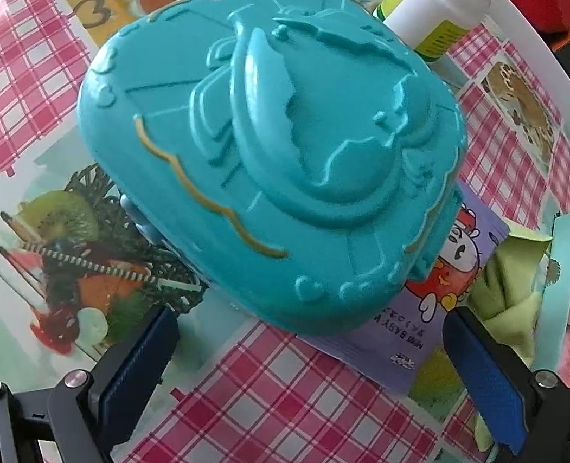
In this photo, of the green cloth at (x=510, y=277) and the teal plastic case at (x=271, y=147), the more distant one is the green cloth.
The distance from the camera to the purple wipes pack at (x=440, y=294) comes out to 132 millimetres.
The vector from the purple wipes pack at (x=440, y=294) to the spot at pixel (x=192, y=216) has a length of 118 millimetres.
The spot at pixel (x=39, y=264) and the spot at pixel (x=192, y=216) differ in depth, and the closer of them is the spot at pixel (x=192, y=216).
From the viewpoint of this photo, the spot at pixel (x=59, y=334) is 101 millimetres away.
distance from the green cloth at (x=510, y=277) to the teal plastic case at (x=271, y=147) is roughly 152 millimetres
